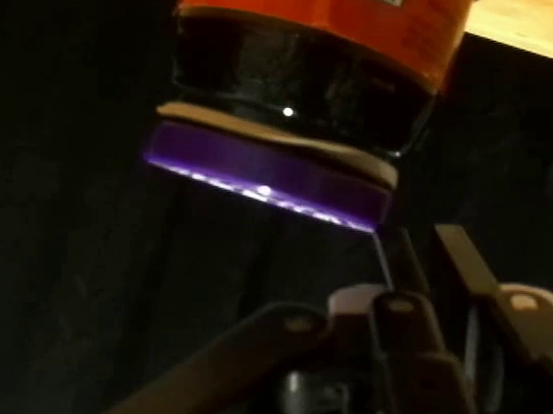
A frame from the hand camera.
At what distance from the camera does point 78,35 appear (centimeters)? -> Approx. 72 centimeters.
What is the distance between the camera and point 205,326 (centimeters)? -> Approx. 73 centimeters.
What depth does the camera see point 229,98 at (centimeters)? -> Approx. 15 centimeters.
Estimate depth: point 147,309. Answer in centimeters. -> Approx. 73 centimeters.
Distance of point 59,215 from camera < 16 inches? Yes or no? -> No.
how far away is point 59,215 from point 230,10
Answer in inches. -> Approx. 24 inches.
